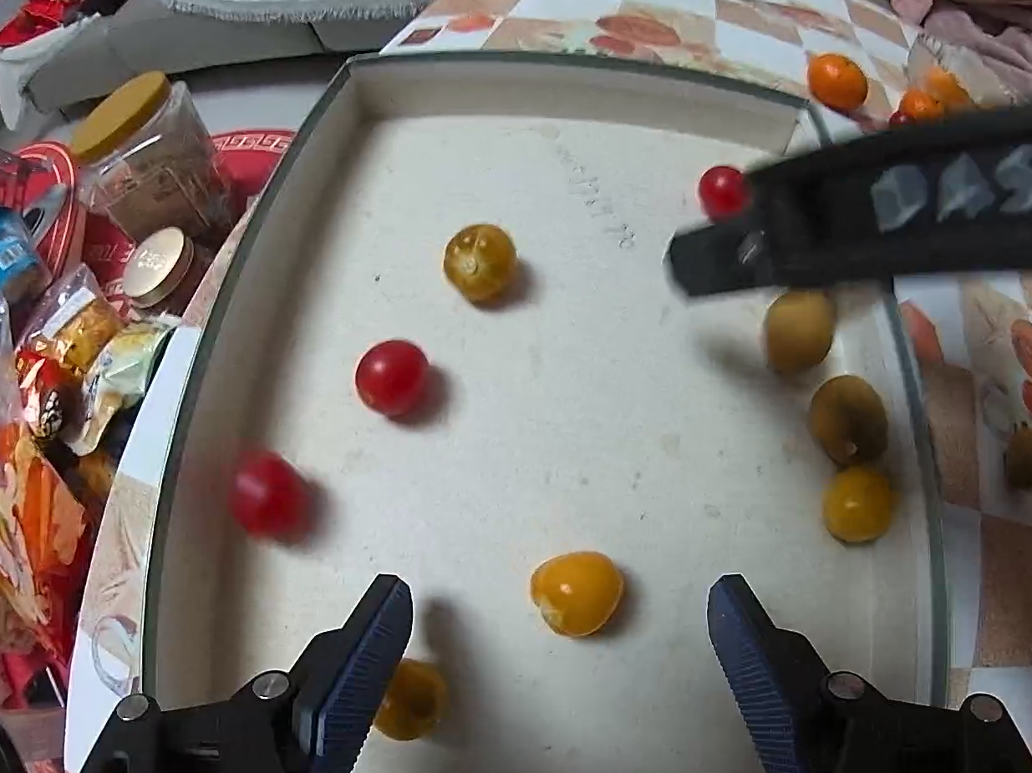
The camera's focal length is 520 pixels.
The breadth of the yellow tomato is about two centimetres.
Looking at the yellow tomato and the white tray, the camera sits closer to the yellow tomato.
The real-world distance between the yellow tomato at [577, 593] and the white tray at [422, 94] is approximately twenty-one centimetres.
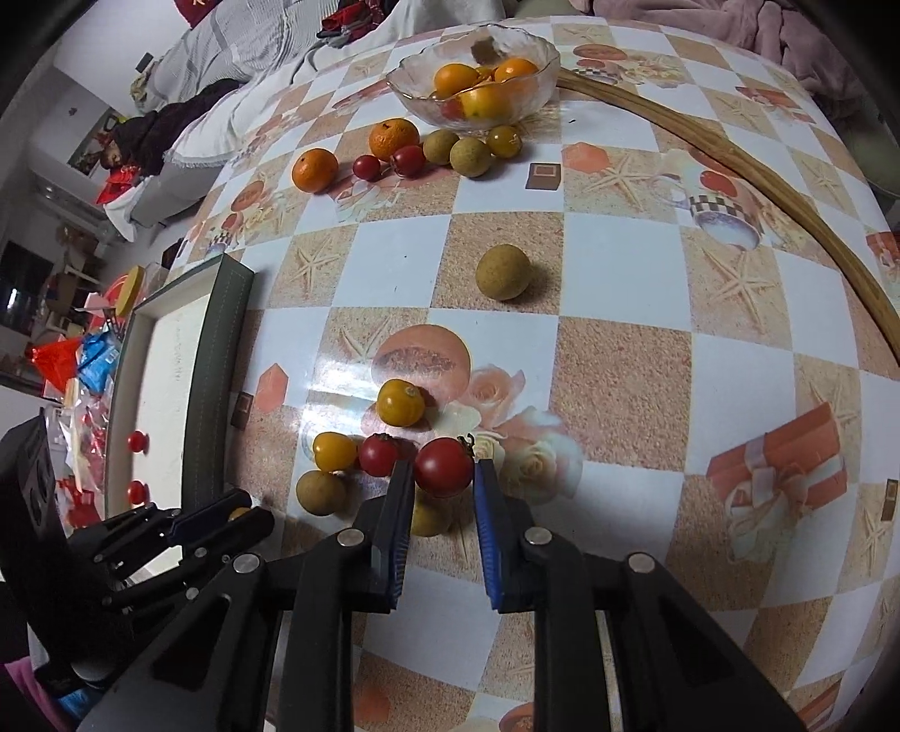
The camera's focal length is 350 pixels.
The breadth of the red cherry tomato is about two centimetres.
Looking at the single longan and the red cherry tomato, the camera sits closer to the red cherry tomato.
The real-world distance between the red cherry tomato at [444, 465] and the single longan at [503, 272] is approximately nine centimetres.
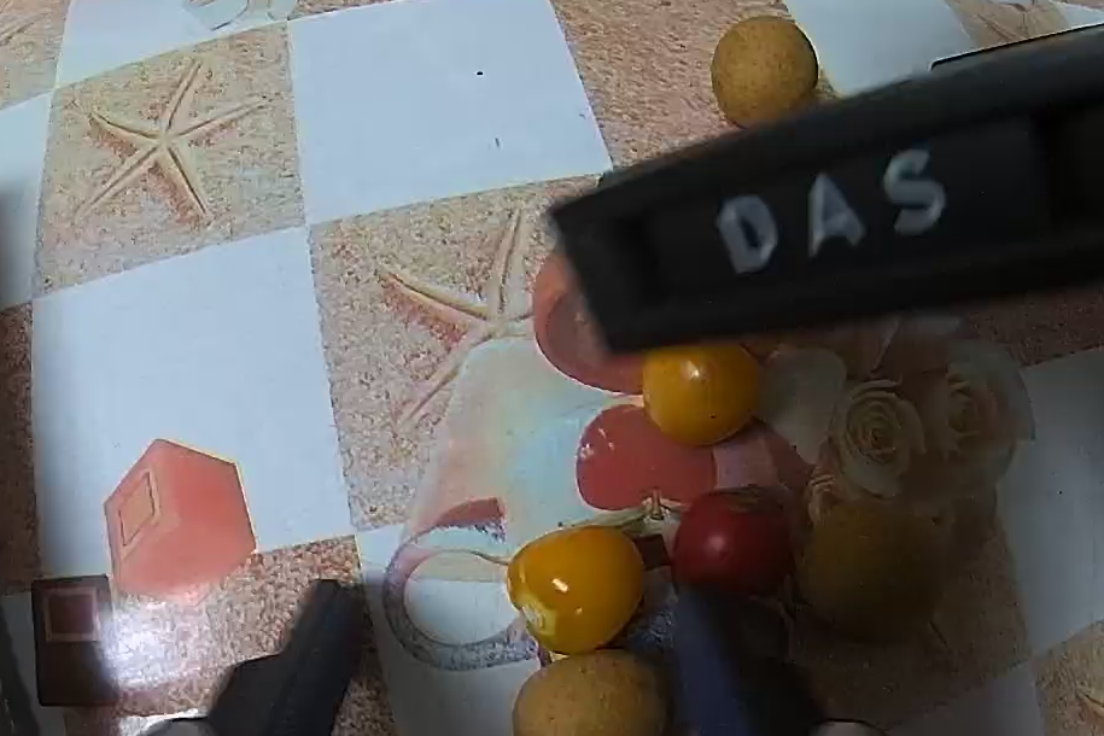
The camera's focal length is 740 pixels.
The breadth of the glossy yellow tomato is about two centimetres.
